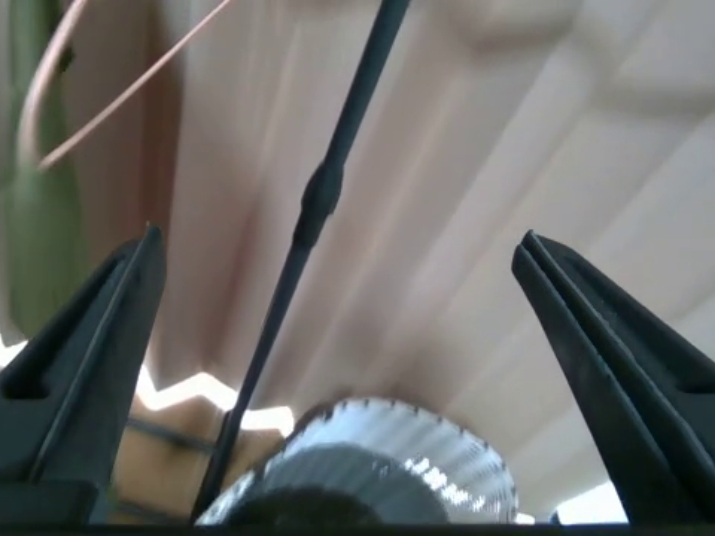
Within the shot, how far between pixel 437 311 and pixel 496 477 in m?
0.263

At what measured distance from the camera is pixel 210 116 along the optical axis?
670 millimetres

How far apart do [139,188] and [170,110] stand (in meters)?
0.166

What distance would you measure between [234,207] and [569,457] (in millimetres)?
793

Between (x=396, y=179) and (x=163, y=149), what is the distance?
0.356 meters

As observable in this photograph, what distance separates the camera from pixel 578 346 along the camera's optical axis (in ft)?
0.469

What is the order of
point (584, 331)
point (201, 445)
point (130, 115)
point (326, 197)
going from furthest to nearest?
point (201, 445), point (130, 115), point (326, 197), point (584, 331)

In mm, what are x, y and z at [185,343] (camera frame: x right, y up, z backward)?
(-385, -168, -1048)

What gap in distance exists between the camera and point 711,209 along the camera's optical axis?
60.8 centimetres

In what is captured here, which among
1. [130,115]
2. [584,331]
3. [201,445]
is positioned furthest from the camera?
[201,445]

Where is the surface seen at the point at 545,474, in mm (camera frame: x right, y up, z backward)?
(385, -425, -1033)

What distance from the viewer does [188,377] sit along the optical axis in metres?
1.100

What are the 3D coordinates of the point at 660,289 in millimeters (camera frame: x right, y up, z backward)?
(405, -29, -691)

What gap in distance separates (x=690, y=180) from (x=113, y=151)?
781mm

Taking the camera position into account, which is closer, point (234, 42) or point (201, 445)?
point (234, 42)

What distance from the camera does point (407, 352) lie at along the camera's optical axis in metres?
0.884

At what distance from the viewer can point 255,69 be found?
62.3 centimetres

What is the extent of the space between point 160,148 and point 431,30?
16.51 inches

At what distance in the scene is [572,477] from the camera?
1019 mm

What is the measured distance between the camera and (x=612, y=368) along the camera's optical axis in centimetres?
13.0

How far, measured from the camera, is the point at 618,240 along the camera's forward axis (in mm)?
659

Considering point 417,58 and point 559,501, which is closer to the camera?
point 417,58

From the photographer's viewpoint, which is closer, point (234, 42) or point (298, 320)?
point (234, 42)
